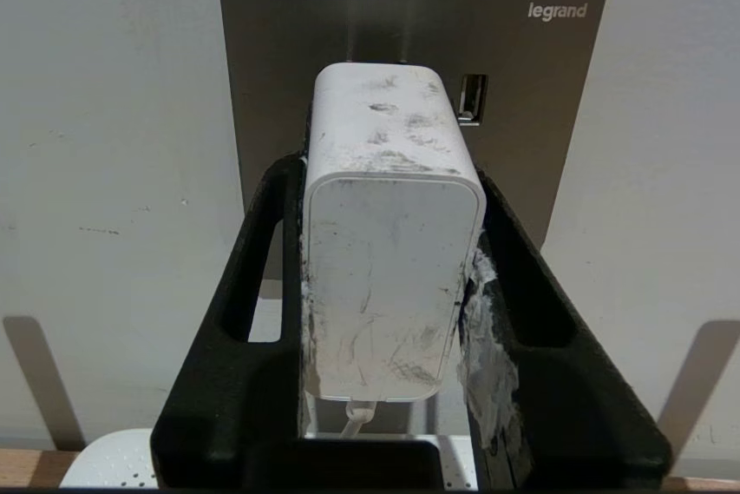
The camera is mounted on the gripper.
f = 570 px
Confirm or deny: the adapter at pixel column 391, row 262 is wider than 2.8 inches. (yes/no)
no
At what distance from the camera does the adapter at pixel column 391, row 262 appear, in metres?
0.098 metres
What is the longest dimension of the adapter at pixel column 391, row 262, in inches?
2.7 inches
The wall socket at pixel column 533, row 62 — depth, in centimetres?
12.8 centimetres
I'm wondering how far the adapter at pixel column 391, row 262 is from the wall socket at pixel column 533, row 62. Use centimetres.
6.3 centimetres
